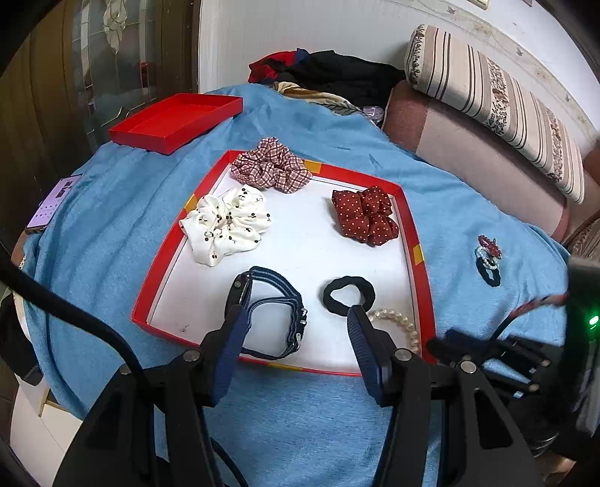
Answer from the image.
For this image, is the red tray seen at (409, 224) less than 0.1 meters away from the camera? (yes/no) no
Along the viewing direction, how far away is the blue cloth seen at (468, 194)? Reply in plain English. Close to 0.436 meters.
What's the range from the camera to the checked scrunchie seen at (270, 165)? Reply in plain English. About 0.275 meters from the camera.
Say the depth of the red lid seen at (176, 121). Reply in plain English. The camera is 0.405 meters from the red lid seen at (176, 121).
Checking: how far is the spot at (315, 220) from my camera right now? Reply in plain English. Somewhere near 0.266 meters.
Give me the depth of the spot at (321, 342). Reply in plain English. About 0.184 meters from the camera.
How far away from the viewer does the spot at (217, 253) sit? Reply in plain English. About 0.203 meters.
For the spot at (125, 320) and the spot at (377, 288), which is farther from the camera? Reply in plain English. I'd go with the spot at (377, 288).
